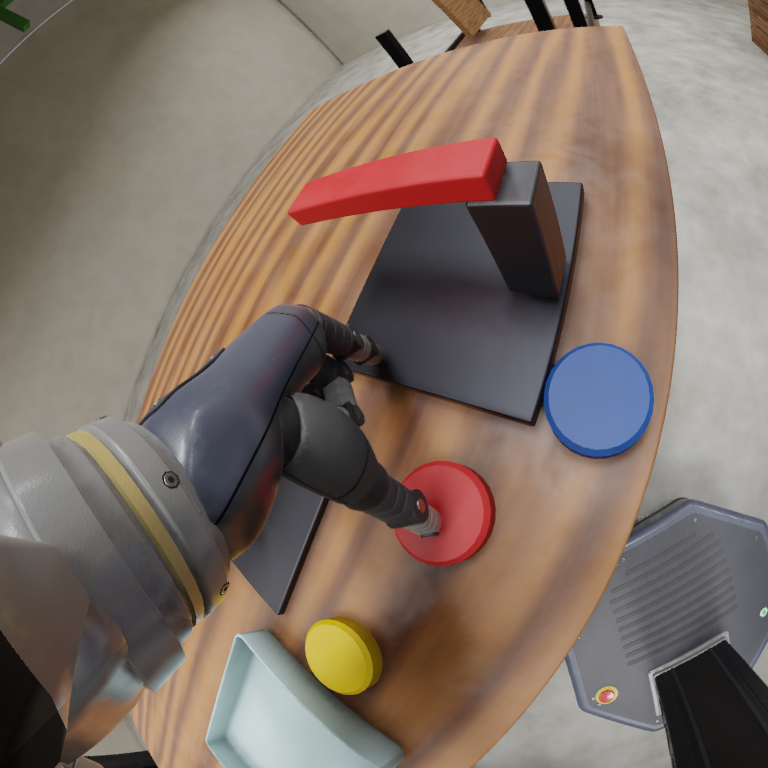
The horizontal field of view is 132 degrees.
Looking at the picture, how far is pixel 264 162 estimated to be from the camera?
139.86 inches

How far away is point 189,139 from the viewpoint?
10.228 feet

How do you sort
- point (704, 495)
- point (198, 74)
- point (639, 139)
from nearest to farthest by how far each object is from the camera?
point (639, 139) < point (704, 495) < point (198, 74)

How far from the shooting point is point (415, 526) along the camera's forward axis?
0.151 metres

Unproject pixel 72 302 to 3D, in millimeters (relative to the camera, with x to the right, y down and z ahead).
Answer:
(-3721, -974, 2666)

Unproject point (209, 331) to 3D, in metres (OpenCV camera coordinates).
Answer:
(-0.266, -0.080, 0.458)

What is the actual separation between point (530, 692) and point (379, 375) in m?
0.222

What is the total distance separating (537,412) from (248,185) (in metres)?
4.547

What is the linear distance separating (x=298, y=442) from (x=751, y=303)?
1.251 meters

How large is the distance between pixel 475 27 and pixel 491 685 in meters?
3.294

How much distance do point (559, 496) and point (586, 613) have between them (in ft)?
0.217

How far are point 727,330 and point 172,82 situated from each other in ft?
19.251

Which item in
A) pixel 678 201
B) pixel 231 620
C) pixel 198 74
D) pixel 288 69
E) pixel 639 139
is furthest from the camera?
pixel 288 69

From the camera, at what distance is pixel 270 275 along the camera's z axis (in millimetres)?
397

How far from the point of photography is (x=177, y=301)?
338.4cm

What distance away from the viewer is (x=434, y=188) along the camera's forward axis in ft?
0.423

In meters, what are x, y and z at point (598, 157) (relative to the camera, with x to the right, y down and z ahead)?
(0.175, -0.185, 0.188)

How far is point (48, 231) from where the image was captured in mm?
2159

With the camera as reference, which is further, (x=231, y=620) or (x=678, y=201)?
(x=678, y=201)

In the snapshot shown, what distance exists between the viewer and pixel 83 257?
262.9 centimetres

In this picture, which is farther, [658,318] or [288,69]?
[288,69]

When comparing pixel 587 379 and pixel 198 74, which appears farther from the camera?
pixel 198 74

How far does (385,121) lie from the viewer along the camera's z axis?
39.8cm
